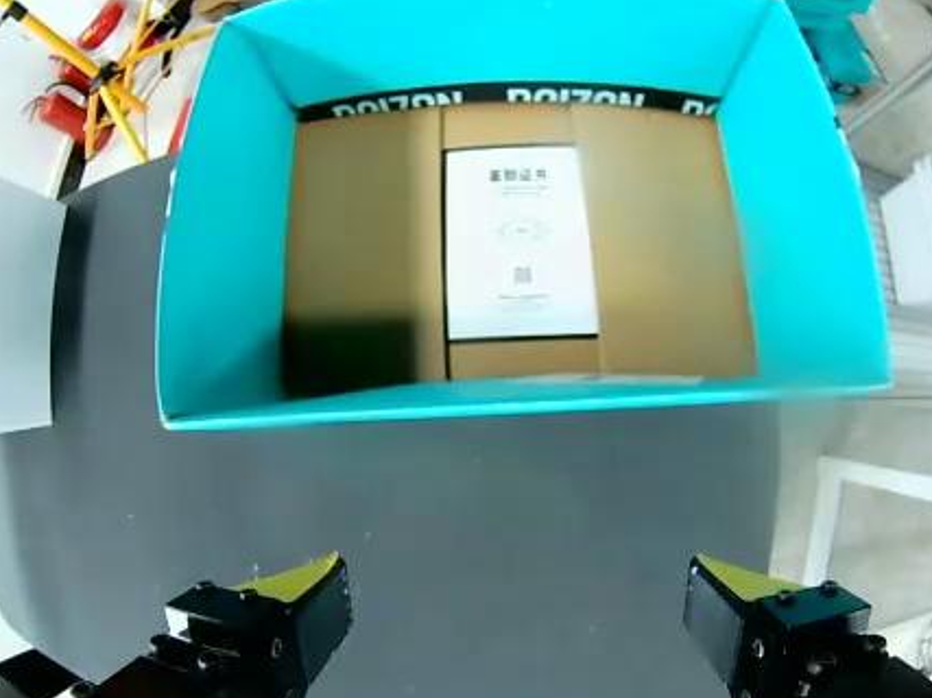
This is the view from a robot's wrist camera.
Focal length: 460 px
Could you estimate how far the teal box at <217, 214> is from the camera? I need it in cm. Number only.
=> 23.5
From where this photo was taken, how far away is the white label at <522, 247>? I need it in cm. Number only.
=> 34.6
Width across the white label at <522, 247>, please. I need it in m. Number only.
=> 0.114
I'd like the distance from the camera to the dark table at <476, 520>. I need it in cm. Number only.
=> 34.9
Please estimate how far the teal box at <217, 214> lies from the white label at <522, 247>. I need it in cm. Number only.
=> 22.9
